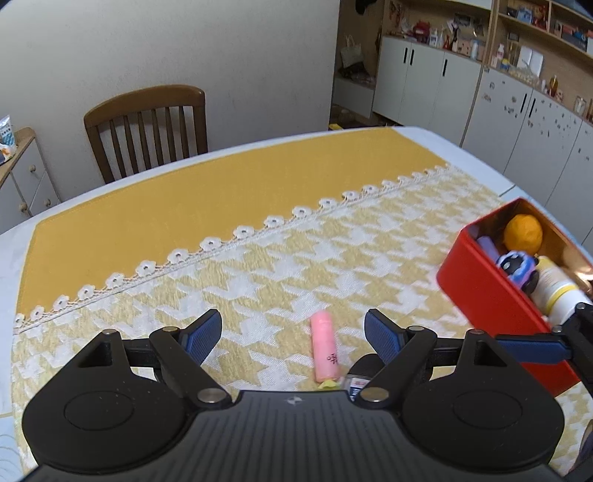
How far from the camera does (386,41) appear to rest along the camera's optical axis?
187.5 cm

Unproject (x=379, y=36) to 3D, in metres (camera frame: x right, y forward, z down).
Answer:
(0.793, 1.928, -1.944)

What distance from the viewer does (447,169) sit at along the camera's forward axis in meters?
0.42

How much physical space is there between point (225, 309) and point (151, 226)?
0.468 ft

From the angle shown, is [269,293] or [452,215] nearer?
[269,293]

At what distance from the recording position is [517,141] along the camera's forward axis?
134.0 cm

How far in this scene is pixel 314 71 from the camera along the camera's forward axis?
3.524 feet

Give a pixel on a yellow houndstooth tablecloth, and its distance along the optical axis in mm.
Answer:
(259, 274), 245 mm

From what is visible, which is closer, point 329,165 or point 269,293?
point 269,293

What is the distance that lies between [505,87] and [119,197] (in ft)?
7.14

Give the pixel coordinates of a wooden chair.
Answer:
(148, 102)

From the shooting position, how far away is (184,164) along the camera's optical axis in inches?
14.92

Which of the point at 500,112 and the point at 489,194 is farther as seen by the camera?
the point at 500,112

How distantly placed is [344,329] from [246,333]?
77 mm

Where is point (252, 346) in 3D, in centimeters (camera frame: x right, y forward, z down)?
(-3.1, 19.8, 7.4)

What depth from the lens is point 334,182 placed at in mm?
356

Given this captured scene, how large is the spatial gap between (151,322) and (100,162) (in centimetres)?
91.4

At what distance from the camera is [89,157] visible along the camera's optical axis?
0.78m

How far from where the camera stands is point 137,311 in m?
0.21

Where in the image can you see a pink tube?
(325, 345)
